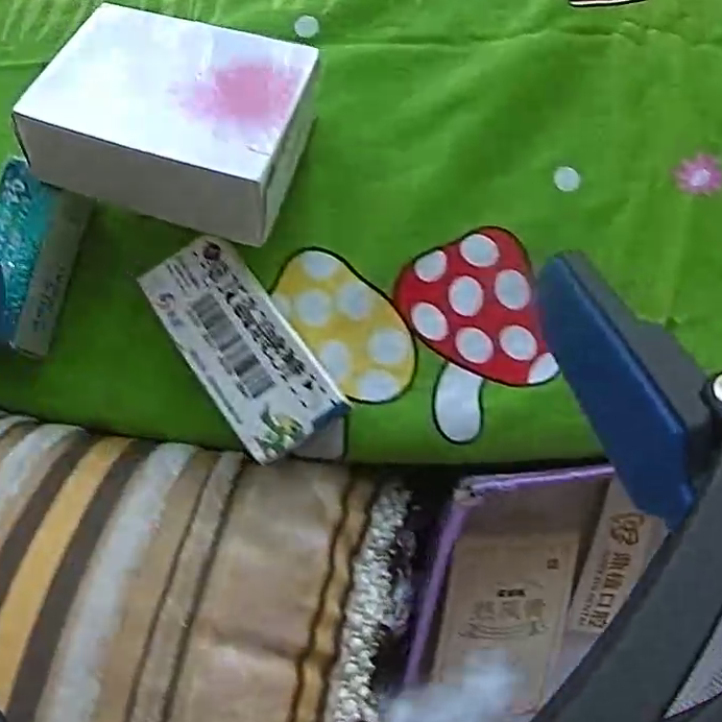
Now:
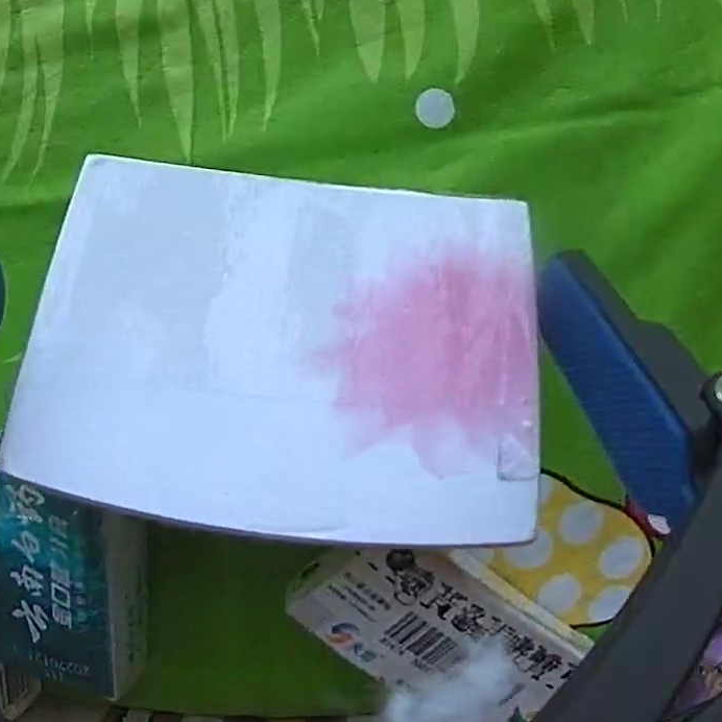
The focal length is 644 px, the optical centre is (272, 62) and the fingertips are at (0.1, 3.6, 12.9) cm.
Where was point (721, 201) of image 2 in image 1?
[494, 106]
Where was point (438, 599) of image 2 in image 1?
[228, 286]
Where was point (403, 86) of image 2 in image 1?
[291, 13]
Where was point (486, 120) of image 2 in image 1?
[336, 37]
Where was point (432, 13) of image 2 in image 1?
out of view
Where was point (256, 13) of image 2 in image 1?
out of view
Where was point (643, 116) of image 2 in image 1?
[445, 48]
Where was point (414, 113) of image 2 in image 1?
[293, 27]
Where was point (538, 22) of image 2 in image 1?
out of view
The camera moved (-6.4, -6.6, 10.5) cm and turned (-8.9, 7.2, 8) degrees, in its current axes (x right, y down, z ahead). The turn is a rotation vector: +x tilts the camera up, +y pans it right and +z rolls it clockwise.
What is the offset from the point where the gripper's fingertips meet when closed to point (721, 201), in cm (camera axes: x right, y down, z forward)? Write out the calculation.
Match in image 1: (494, 106)
Lens distortion: too large to triangulate
Depth by eye ≈ 13.5 cm
Right of the camera ≈ 11.7 cm
Down from the camera ≈ 3.6 cm
From the fingertips = (right, down, depth) - fingertips = (11.7, 3.6, 13.5) - (0.1, 3.6, 12.9) = (11.6, 0.0, 0.6) cm
Would the fingertips close on that exact spot? no
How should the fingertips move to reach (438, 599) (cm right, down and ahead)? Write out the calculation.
Match in image 1: (228, 286)
Lens distortion: too large to triangulate
Depth by eye ≈ 9.3 cm
Right of the camera ≈ 3.4 cm
Down from the camera ≈ 10.9 cm
From the fingertips = (right, down, depth) - fingertips = (3.4, 10.9, 9.3) - (0.1, 3.6, 12.9) = (3.3, 7.3, -3.6) cm
Would the fingertips close on that exact spot? no
